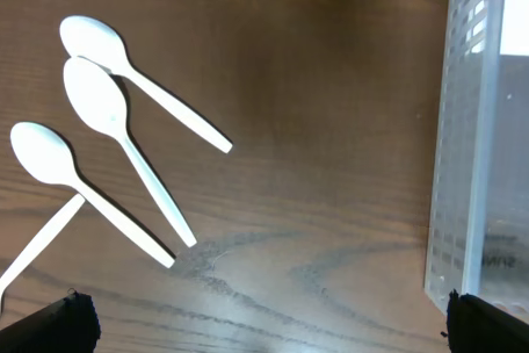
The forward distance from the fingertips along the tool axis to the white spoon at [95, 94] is 0.217 m.
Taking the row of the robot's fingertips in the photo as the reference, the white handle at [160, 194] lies above it.
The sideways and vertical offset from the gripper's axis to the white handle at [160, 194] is 0.084 m to the left and 0.067 m down.
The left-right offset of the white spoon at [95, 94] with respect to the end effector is 0.132 m to the left.
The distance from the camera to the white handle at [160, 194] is 0.296 m.
